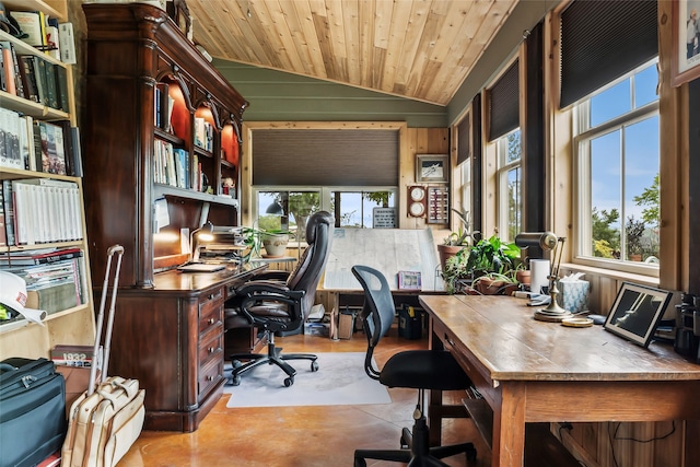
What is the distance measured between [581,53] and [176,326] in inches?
106

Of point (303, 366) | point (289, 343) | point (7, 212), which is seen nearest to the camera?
point (7, 212)

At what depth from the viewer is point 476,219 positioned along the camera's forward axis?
421 cm

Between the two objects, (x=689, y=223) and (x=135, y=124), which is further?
(x=135, y=124)

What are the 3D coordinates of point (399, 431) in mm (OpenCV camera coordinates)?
(283, 1127, 2404)

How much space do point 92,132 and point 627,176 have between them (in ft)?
9.39

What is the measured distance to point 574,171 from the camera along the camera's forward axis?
8.18ft

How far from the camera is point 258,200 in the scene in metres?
5.46

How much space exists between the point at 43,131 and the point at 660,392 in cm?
265

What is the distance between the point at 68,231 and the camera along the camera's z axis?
2.16 meters

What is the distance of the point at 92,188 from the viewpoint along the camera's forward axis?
2412 millimetres

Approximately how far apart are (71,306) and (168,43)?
65.0 inches

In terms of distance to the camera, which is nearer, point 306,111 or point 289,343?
point 289,343

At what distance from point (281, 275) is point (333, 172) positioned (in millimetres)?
1760

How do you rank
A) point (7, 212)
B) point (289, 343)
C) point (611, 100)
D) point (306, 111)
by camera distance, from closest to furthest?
1. point (7, 212)
2. point (611, 100)
3. point (289, 343)
4. point (306, 111)

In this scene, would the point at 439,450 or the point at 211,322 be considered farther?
the point at 211,322

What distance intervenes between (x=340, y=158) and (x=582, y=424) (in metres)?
4.02

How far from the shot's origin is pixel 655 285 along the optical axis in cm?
165

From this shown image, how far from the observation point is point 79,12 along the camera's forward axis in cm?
243

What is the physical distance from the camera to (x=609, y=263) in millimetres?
2133

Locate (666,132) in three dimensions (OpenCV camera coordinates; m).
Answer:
(1.16, -0.37, 1.55)

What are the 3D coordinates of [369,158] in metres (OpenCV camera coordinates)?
(0.24, -0.97, 5.40)

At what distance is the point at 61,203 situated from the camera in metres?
2.12
